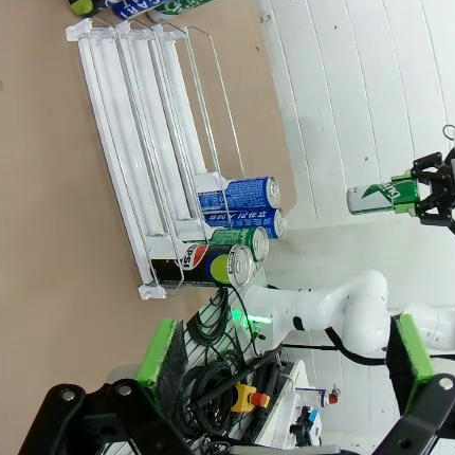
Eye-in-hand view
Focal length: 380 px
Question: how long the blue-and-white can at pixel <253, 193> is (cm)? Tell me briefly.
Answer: Somewhere around 13.3 centimetres.

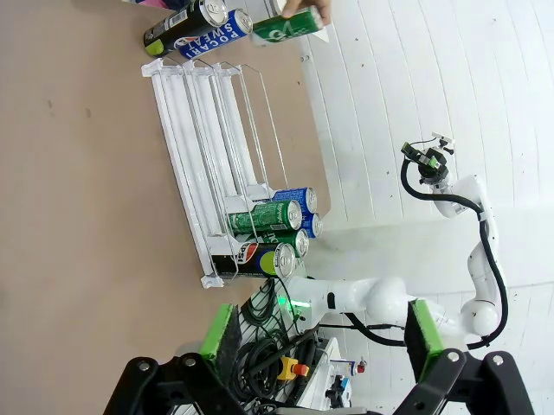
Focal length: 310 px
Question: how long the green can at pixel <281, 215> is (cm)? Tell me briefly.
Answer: Somewhere around 13.0 centimetres.

